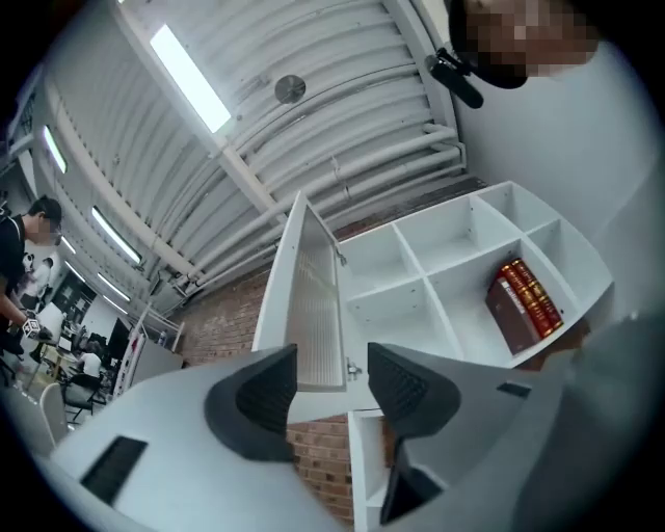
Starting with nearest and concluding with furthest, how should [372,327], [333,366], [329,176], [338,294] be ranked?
[333,366] < [338,294] < [372,327] < [329,176]

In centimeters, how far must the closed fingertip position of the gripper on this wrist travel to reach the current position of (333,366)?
25.3

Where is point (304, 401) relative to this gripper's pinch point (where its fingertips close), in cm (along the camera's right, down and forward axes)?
(-5.2, 15.2, 8.5)

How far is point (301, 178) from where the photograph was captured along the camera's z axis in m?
1.420

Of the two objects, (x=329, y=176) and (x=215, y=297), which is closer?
(x=329, y=176)

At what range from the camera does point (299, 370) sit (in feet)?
0.723

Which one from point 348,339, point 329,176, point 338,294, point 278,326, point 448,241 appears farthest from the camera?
point 329,176

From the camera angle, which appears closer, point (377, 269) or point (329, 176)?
point (377, 269)

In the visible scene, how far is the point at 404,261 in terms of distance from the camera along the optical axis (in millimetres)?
718

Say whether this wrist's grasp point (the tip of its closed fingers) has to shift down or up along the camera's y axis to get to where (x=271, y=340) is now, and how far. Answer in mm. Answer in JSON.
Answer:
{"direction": "down", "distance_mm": 49}

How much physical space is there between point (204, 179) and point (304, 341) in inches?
78.70

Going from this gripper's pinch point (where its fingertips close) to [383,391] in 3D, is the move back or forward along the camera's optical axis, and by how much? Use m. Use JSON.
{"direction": "back", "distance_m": 0.038}

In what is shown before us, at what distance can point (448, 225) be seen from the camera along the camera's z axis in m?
0.655

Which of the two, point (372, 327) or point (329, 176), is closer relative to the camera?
point (372, 327)

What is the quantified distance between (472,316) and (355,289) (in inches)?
19.97

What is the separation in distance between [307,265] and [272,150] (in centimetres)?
143.2

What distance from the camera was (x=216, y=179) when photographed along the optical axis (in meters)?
1.302

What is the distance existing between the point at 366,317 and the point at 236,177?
1.532 meters

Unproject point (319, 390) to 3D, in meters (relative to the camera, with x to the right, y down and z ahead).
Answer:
(-0.025, 0.217, 0.235)

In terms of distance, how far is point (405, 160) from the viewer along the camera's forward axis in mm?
1260

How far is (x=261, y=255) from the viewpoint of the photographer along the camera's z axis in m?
1.577

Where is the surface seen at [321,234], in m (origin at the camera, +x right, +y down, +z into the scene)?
(-0.045, -0.123, 0.574)

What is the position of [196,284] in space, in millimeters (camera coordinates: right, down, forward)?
(-2001, 245, 1866)

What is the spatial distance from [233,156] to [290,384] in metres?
1.722

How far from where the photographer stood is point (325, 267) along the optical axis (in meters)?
0.485

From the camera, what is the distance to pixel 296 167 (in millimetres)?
1328

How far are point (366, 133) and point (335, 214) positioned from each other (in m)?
0.801
